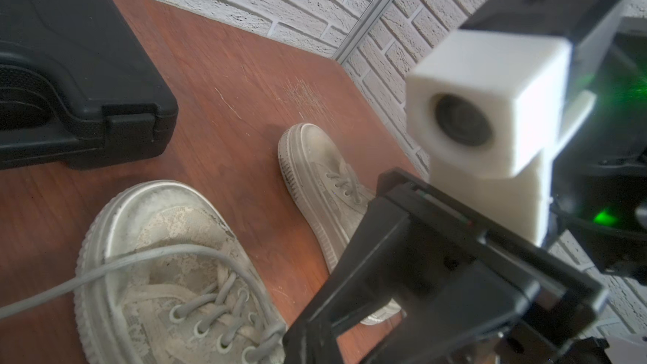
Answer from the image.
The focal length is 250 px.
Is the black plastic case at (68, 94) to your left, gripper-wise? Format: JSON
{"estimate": true}
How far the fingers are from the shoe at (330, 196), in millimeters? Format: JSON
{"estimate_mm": 194}
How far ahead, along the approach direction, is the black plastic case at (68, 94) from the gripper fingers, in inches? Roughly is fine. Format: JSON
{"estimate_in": 4}
